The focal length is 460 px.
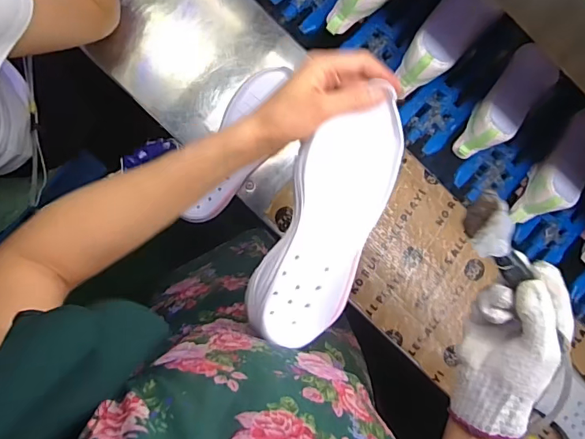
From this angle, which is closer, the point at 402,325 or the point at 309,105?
the point at 309,105

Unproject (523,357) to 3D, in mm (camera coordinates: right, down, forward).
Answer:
(186, 112, 374)

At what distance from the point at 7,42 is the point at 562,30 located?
0.72m

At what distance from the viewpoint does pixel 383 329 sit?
714mm

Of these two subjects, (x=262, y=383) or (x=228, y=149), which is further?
(x=228, y=149)

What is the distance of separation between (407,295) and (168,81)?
0.48 metres

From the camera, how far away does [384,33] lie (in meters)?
0.74

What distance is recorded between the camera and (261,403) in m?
0.28

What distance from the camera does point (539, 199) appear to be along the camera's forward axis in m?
0.70

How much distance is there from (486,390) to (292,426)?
21.0 centimetres

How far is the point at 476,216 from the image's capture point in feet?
1.18

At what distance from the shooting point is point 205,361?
31.3 centimetres

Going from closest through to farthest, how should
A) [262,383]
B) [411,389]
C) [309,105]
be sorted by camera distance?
1. [262,383]
2. [309,105]
3. [411,389]

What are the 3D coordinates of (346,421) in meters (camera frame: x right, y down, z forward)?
(0.035, 0.133, 0.304)

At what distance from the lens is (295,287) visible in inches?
16.26

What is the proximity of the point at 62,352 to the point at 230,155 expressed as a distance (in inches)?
8.18

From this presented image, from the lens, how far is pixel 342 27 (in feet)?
2.30

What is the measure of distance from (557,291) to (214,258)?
0.40m

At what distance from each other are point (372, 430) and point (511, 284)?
0.16m

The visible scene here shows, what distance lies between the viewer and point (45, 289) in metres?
0.35

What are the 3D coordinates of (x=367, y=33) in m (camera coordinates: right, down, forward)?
(0.122, -0.300, 0.747)

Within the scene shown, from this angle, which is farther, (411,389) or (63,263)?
(411,389)

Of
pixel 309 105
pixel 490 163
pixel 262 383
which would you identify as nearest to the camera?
pixel 262 383
